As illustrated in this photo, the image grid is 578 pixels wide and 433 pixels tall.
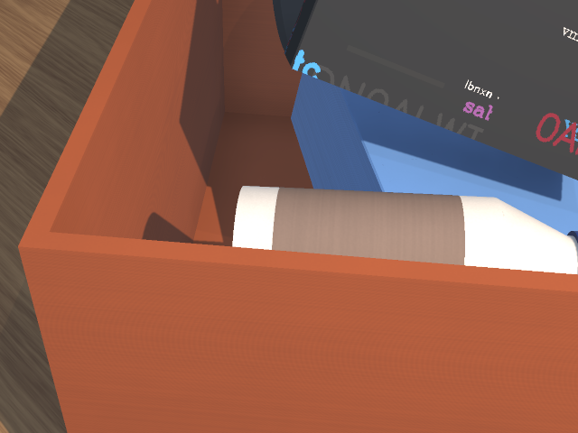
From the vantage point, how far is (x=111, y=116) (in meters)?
0.33

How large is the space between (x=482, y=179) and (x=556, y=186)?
4.2cm

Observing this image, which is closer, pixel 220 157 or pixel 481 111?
pixel 481 111

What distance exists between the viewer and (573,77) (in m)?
0.36

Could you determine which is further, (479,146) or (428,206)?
(479,146)

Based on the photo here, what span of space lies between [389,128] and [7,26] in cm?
51.3

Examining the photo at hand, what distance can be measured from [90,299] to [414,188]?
18.2cm

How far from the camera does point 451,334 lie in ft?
0.89

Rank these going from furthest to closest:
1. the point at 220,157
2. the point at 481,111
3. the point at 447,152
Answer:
the point at 220,157 > the point at 447,152 > the point at 481,111

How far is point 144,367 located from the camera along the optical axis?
0.30 m

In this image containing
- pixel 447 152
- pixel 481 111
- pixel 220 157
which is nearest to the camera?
pixel 481 111

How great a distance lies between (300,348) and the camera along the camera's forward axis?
28.3cm

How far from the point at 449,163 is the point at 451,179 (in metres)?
0.01

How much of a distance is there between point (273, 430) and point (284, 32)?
0.927 feet

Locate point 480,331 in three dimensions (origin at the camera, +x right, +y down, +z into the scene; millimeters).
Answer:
(64, 38, 270)

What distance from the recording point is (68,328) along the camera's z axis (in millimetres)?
286

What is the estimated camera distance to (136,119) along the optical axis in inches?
14.81

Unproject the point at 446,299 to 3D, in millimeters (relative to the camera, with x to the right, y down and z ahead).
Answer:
(51, 27, 261)

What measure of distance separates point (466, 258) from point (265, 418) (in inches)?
3.88

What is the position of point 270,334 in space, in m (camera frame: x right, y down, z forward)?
(-0.006, 0.041, 0.280)

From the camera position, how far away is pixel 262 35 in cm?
64.4

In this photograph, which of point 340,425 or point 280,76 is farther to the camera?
point 280,76

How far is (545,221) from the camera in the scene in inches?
15.65
